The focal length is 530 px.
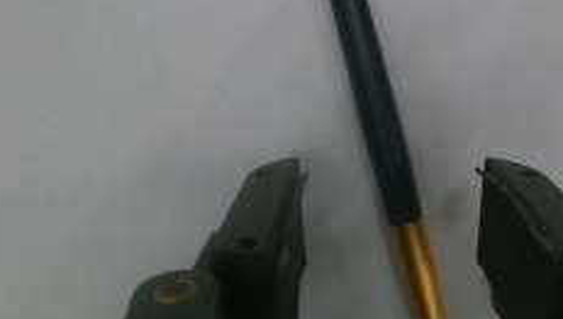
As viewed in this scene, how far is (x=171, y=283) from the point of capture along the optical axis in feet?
0.22

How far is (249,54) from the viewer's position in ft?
0.36

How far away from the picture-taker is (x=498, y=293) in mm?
85

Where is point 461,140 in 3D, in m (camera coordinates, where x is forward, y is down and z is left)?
(0.114, -0.004, -0.040)

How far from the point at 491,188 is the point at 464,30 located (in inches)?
1.67

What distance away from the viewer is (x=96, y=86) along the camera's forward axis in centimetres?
10.9

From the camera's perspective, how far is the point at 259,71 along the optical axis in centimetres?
11.0

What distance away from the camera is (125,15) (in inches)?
4.25

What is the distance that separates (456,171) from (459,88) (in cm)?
1.8

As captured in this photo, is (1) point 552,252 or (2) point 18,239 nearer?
(1) point 552,252

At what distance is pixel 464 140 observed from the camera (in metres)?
0.11

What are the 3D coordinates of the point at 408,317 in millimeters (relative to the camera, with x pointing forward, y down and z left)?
(116, 36, -29)

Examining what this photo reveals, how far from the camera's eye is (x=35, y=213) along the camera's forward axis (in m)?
0.11

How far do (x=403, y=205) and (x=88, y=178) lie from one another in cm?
6.4

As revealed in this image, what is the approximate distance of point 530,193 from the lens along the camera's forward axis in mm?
78

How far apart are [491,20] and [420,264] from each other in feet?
0.18

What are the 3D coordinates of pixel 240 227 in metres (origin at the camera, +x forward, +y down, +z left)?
(0.074, 0.009, 0.006)

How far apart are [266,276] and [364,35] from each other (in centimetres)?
6.0

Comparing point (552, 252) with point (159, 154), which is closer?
point (552, 252)

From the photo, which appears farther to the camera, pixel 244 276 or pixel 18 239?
pixel 18 239

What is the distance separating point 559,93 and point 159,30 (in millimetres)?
88
